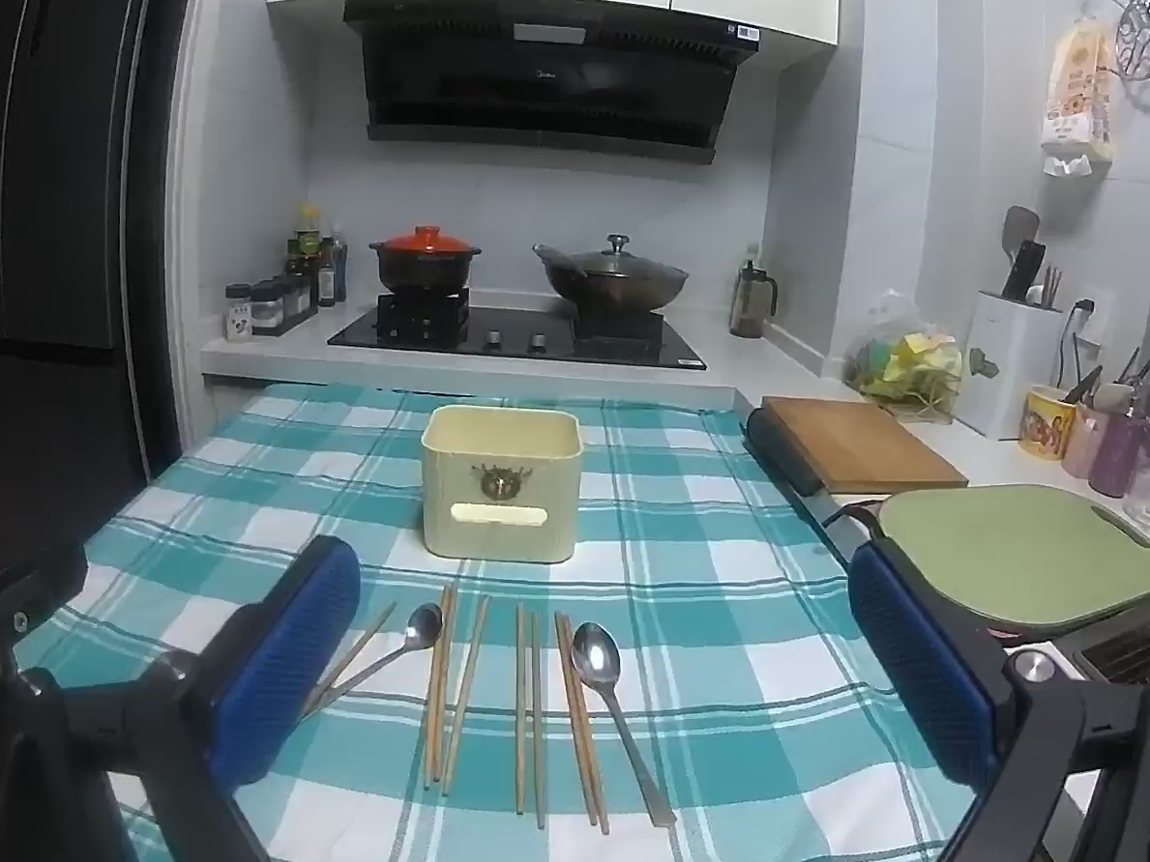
the cream utensil box at pixel [501, 473] width (real): 15.6 cm
closest to lens, the cream utensil box at pixel [501, 473] or the chopstick at pixel [474, 647]: the chopstick
the green board at pixel [1038, 560] or the wooden cutting board at pixel [855, 446] farther away: the wooden cutting board
